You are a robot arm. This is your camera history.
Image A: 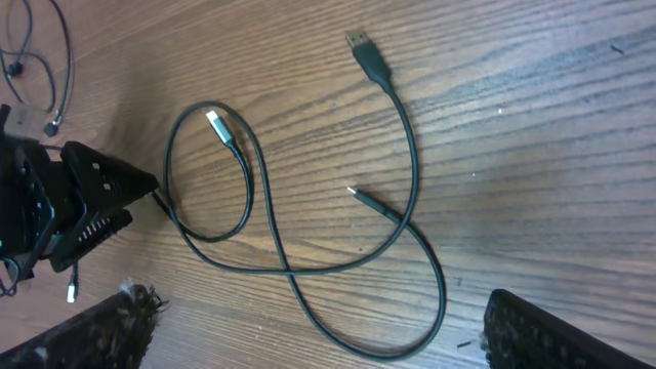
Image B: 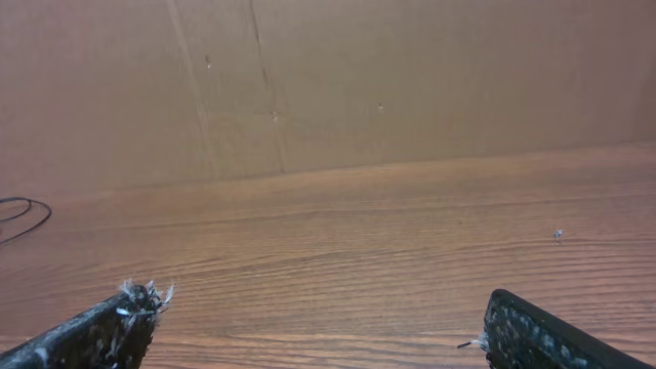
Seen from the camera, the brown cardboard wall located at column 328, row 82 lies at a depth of 58 cm.
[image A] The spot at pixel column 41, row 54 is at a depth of 45 cm.
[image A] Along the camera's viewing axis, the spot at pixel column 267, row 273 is 29 cm out.
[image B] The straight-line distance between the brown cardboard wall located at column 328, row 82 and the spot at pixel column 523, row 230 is 37 cm.
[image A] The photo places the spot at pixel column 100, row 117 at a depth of 39 cm.
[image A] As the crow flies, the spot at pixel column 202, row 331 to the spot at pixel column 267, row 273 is 12 cm.
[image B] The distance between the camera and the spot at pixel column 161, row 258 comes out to 45 cm.
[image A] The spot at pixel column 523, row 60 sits 18 cm from the camera.
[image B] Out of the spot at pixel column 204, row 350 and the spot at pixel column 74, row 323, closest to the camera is the spot at pixel column 74, row 323.
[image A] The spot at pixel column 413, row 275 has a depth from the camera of 23 cm.
